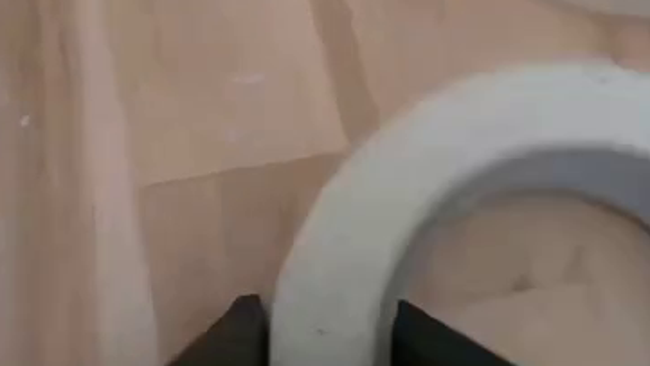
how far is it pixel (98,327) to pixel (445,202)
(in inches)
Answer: 2.4 in
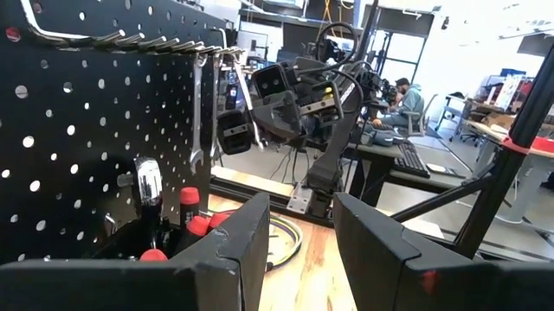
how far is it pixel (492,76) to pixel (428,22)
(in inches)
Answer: 52.0 in
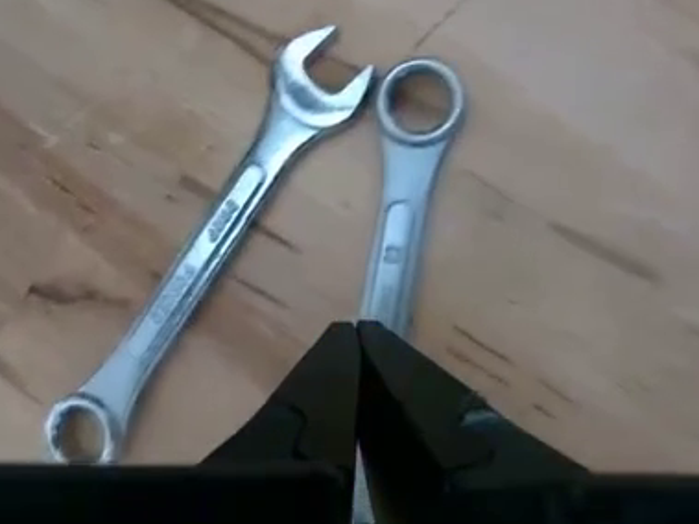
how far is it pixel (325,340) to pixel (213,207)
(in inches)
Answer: 2.3 in
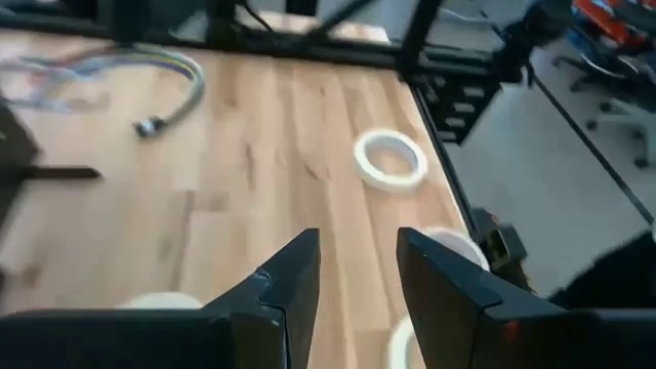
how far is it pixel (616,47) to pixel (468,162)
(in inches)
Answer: 81.1 in
